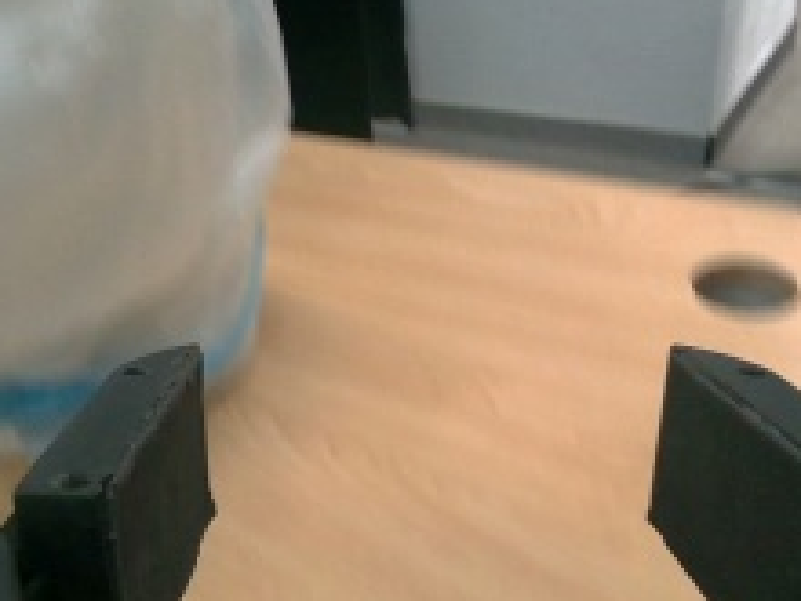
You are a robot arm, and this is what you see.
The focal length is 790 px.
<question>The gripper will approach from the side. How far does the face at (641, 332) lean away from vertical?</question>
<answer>90 degrees.</answer>
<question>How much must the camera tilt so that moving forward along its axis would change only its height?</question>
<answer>55 degrees.</answer>
